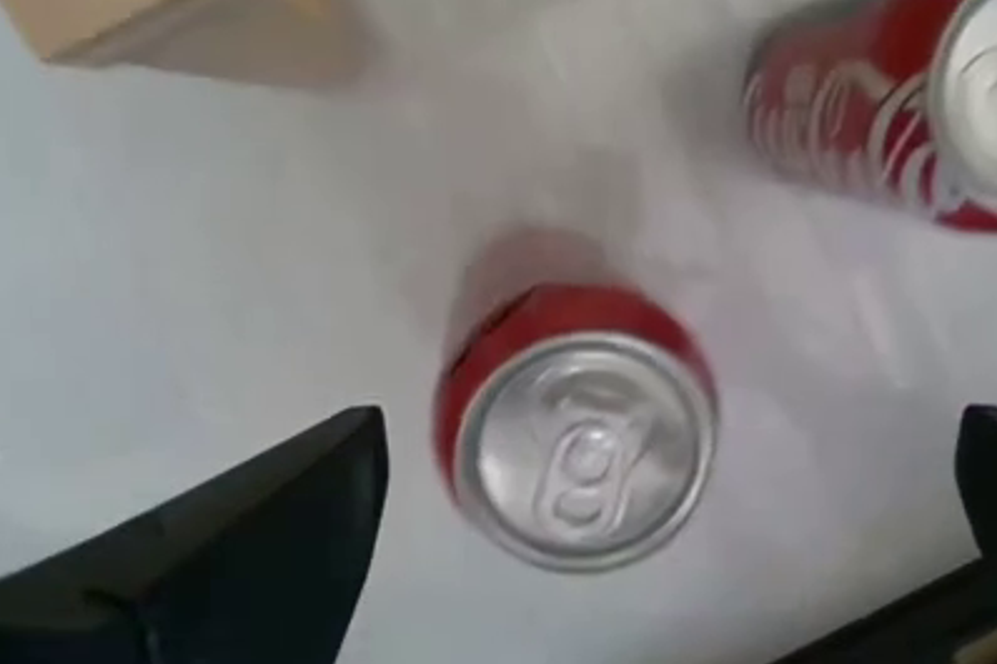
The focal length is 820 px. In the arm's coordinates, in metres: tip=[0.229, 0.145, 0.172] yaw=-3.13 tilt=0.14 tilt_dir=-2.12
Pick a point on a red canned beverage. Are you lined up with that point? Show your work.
Red canned beverage: at (958, 86)
Going straight down, the gripper lands at: (643, 338)
Gap right in the picture ~ 0.066 m
Gap up in the picture ~ 0.048 m
Picture right, in the arm's axes = (cos(yaw), sin(yaw)) = (cos(-3.13), sin(-3.13)) = (-1.000, -0.012)
Picture up, in the arm's axes = (-sin(yaw), cos(yaw)) = (0.012, -1.000)
Move = gap right * picture right + gap up * picture up = 0.066 * (-1.000, -0.012) + 0.048 * (0.012, -1.000) = (-0.065, -0.049) m
Goal = tip + move = (0.229, 0.145) + (-0.065, -0.049) = (0.164, 0.096) m
Distance to move = sqrt((-0.065)**2 + (-0.049)**2) = 0.081 m
Lined up (within 0.02 m)? 0.081 >= 0.02, so no
